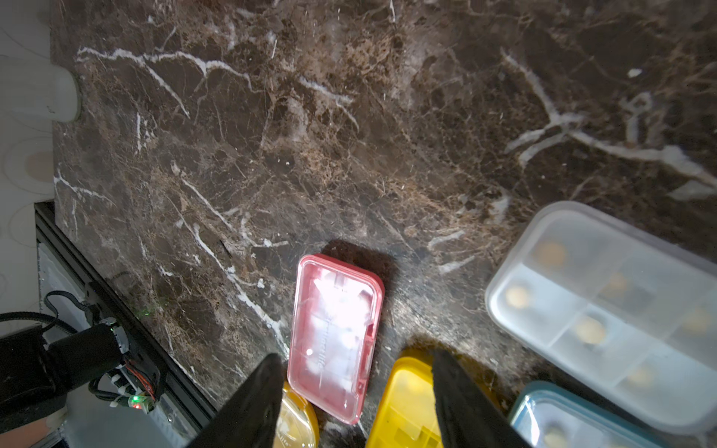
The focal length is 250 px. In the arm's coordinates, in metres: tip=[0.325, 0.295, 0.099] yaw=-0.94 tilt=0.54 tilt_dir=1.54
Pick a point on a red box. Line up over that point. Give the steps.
Red box: at (335, 337)
Spot straight below the gripper: (412, 284)
Offset right in the image: about -0.049 m
Offset up in the image: about -0.038 m
Image right, in the arm's axes = (cos(yaw), sin(yaw)) = (cos(-0.94), sin(-0.94)) = (0.590, -0.808)
Image up, in the arm's axes = (-sin(yaw), cos(yaw)) = (0.808, 0.590)
Move = offset right * image right + offset up * image up = -0.049 * (0.590, -0.808) + (-0.038) * (0.808, 0.590) = (-0.060, 0.017) m
Target = tip + move = (0.325, 0.295) + (-0.060, 0.017) = (0.265, 0.312) m
Distance to move = sqrt((-0.060)^2 + 0.017^2) = 0.062 m
Already lined up (within 0.02 m)? 0.062 >= 0.02, so no
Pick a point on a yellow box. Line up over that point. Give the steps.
Yellow box: at (407, 403)
Spot straight below the gripper: (412, 284)
Offset right in the image: about 0.004 m
Offset up in the image: about -0.070 m
Image right, in the arm's axes = (cos(yaw), sin(yaw)) = (cos(-0.94), sin(-0.94)) = (0.590, -0.808)
Image up, in the arm's axes = (-sin(yaw), cos(yaw)) = (0.808, 0.590)
Move = offset right * image right + offset up * image up = 0.004 * (0.590, -0.808) + (-0.070) * (0.808, 0.590) = (-0.054, -0.045) m
Target = tip + move = (0.325, 0.295) + (-0.054, -0.045) = (0.271, 0.250) m
Distance to move = sqrt((-0.054)^2 + (-0.045)^2) = 0.070 m
Already lined up (within 0.02 m)? 0.070 >= 0.02, so no
